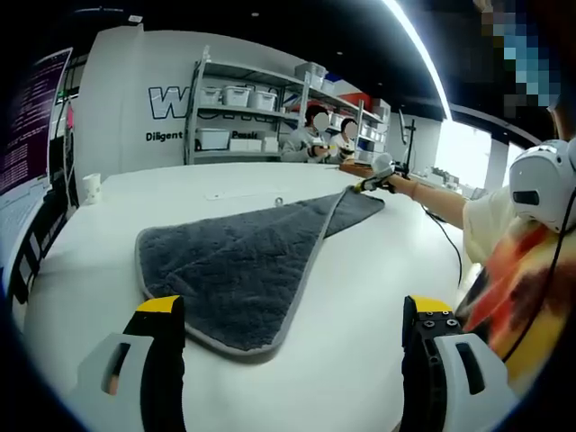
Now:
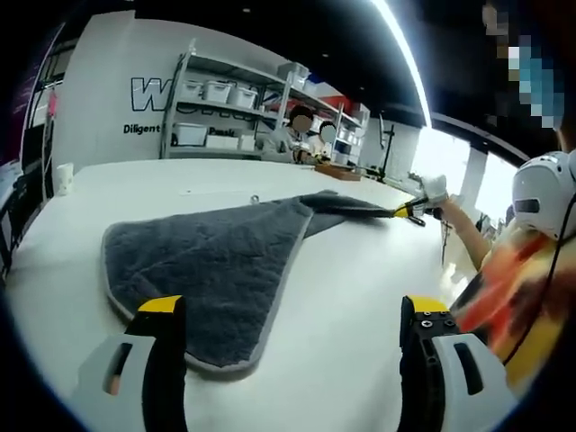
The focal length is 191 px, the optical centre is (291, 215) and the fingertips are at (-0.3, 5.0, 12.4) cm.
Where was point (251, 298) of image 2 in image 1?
[275, 292]
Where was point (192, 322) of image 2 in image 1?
[222, 315]
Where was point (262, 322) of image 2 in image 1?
[284, 313]
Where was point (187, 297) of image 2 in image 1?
[217, 294]
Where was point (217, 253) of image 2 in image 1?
[245, 253]
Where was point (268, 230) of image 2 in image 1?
[292, 230]
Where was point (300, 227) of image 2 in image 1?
[320, 226]
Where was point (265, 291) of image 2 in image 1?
[287, 285]
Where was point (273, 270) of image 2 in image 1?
[296, 267]
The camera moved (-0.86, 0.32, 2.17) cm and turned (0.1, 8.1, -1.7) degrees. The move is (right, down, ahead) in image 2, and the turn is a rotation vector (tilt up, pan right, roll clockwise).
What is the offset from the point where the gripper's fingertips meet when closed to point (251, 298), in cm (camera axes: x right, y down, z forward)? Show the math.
In image 1: (275, 292)
Lens distortion: small
Without the rotation = (275, 292) rotated by (-0.1, -8.1, 1.7) degrees = (245, 293)
Shift in x = 245 - 251 = -6 px, too small to triangulate
Estimated depth ~ 18.9 cm
Right of the camera ~ -4.3 cm
Down from the camera ~ 8.9 cm
From the fingertips = (right, down, depth) - fingertips = (-4.3, 8.9, 18.9) - (-0.3, 5.0, 12.4) = (-4.0, 3.9, 6.5) cm
If I closed now, would that point be between the fingertips? no
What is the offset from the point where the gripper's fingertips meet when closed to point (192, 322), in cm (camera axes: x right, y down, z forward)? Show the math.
In image 1: (222, 315)
Lens distortion: too large to triangulate
Estimated depth ~ 13.7 cm
Right of the camera ~ -9.1 cm
Down from the camera ~ 9.8 cm
From the fingertips = (right, down, depth) - fingertips = (-9.1, 9.8, 13.7) - (-0.3, 5.0, 12.4) = (-8.8, 4.8, 1.3) cm
If I closed now, would that point be between the fingertips? no
